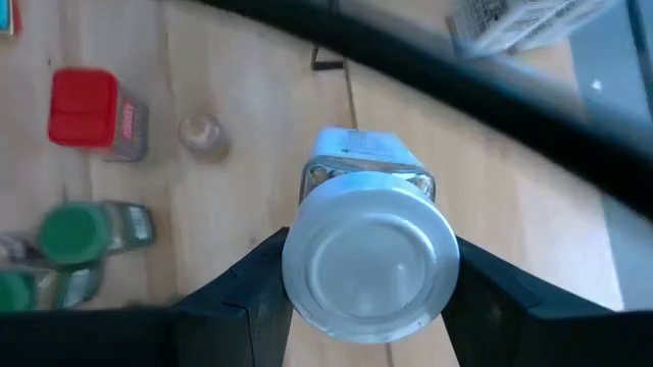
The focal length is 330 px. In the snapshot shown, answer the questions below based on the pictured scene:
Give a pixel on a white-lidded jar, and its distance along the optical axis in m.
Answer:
(369,256), 0.081 m

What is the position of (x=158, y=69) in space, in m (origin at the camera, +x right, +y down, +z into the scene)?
(-0.192, -0.127, 0.362)

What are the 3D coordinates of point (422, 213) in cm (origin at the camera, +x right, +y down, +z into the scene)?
(2.1, 0.7, 7.9)

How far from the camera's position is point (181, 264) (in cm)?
34.3

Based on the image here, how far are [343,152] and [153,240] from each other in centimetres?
29.9

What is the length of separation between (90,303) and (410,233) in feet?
1.22

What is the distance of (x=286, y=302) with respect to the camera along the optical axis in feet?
0.28

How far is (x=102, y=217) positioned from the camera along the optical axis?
24.1cm

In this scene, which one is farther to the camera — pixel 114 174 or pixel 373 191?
pixel 114 174

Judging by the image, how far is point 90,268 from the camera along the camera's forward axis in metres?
0.30

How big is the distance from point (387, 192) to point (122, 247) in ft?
0.88

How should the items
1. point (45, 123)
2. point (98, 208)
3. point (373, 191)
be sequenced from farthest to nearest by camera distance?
point (45, 123) → point (98, 208) → point (373, 191)

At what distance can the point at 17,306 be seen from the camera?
8.81 inches

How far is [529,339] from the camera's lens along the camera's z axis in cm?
5.8

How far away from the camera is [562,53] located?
291 millimetres

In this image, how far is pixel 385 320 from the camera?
0.09 meters

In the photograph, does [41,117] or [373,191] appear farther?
[41,117]

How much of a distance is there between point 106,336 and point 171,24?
41.8 centimetres
